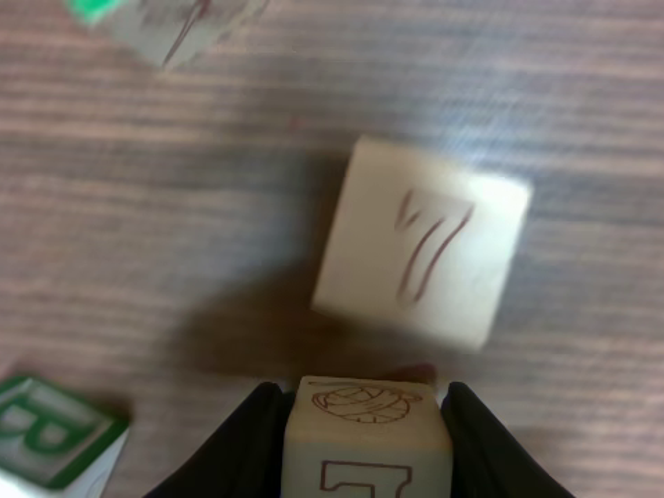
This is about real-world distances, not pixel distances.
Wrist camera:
range the spot at pixel (177, 62) to the spot at pixel (11, 107) = 4.3cm
distance between the spot at pixel (603, 98) and the spot at pixel (209, 238) = 9.7cm
depth at the spot at pixel (603, 98) = 10.0cm
viewer distance to the spot at pixel (26, 376) = 11.0cm
3D distance between the spot at pixel (652, 476) and the spot at pixel (22, 473) = 13.9cm
